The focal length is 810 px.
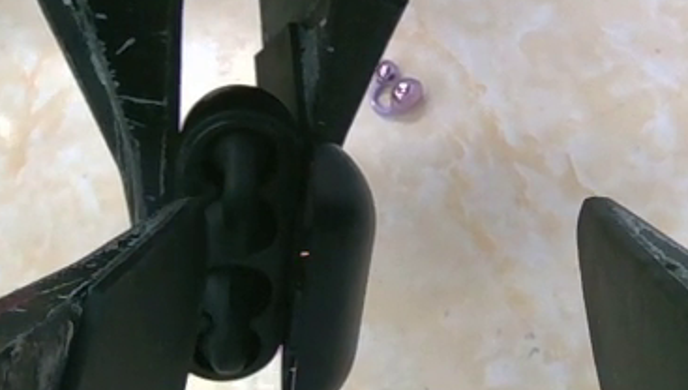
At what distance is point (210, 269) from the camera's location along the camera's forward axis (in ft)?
0.529

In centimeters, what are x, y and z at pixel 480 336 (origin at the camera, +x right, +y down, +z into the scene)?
(6.6, 6.7, 39.3)

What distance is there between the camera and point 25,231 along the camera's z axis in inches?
16.65

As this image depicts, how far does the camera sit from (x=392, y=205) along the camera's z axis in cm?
41.2

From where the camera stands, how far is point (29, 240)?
42.2 centimetres

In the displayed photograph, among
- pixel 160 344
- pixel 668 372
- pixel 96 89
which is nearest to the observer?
pixel 668 372

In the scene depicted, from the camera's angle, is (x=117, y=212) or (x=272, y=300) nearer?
(x=272, y=300)

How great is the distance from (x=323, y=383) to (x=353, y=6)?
7.4 centimetres

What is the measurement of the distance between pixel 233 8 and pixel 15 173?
14.1 cm

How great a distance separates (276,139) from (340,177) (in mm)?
14

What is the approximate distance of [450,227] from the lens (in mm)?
407

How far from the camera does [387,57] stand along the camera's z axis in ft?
1.415

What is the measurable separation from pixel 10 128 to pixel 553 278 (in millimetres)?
290

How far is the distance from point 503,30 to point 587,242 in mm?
307

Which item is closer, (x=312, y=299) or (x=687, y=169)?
(x=312, y=299)

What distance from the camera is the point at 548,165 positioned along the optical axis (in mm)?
410

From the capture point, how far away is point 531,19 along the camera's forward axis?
1.412ft

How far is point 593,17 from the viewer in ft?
1.405

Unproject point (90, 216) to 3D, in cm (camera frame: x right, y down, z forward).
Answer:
(-12.6, 1.0, 42.3)

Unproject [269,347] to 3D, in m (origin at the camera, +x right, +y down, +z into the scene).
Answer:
(-0.015, 0.030, 0.171)

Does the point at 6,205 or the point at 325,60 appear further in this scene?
the point at 6,205

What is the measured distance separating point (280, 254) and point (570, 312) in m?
0.264

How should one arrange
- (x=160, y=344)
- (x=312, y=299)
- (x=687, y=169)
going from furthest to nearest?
(x=687, y=169) → (x=312, y=299) → (x=160, y=344)
